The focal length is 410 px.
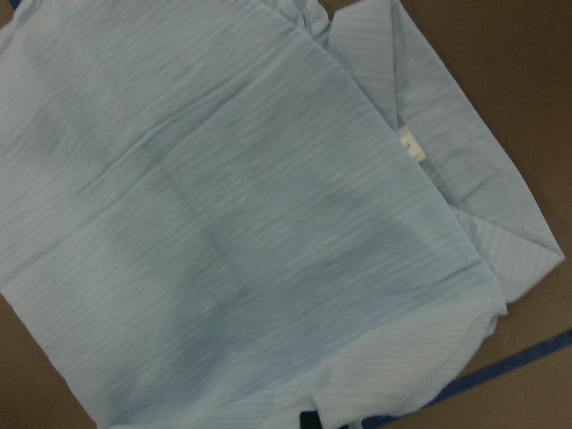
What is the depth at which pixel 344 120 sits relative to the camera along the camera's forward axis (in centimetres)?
28.3

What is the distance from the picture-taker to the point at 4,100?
1.071 feet

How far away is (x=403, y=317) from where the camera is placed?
0.936 feet

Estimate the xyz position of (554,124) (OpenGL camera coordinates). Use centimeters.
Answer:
(16.9, 5.6, -26.0)

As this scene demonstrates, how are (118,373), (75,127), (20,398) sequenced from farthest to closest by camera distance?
(20,398) → (118,373) → (75,127)

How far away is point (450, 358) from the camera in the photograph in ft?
0.92

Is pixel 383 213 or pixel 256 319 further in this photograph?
pixel 256 319

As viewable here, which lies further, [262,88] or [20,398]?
[20,398]

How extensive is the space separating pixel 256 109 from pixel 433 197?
0.448 ft

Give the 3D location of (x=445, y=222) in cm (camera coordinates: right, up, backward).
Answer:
(10.7, -0.6, -27.8)

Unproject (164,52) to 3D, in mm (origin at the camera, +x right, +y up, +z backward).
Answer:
(-87, 115, -295)

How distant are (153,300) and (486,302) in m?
0.24

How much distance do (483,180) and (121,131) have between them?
0.26m

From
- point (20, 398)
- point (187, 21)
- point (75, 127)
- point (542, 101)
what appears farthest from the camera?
point (20, 398)

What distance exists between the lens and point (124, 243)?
325mm

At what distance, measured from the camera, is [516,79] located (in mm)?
261

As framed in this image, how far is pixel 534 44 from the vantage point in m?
0.26

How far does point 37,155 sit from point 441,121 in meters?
0.31

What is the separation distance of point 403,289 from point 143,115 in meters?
0.23

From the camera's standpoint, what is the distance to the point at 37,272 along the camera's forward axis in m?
0.34

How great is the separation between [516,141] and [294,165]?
145 millimetres

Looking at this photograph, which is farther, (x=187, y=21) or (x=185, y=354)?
(x=185, y=354)

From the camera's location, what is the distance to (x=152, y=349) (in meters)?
0.33
